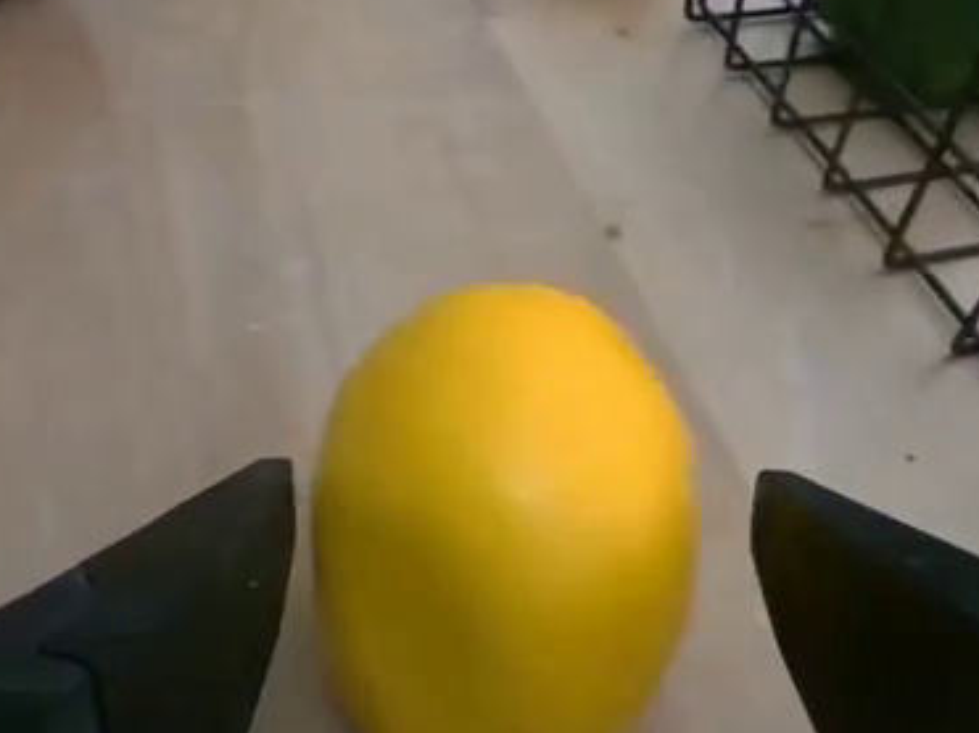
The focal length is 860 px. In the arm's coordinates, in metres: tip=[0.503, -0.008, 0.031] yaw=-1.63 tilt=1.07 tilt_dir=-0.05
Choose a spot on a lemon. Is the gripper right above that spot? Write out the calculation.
Lemon: at (505, 494)
Spot straight below the gripper: (535, 499)
Error right in the image ≈ -0.005 m
Error up in the image ≈ -0.010 m
Image right, in the arm's axes = (cos(yaw), sin(yaw)) = (cos(-1.63), sin(-1.63)) = (-0.059, -0.998)
Image up, in the arm's axes = (-sin(yaw), cos(yaw)) = (0.998, -0.059)
Move = error right × image right + error up × image up = -0.005 × (-0.059, -0.998) + (-0.010) × (0.998, -0.059) = (-0.010, 0.006) m
Target = tip + move = (0.503, -0.008) + (-0.010, 0.006) = (0.493, -0.002) m
Distance to move = √((-0.010)² + 0.006²) = 0.012 m
Lined up (within 0.02 m)? 0.012 < 0.02, so yes
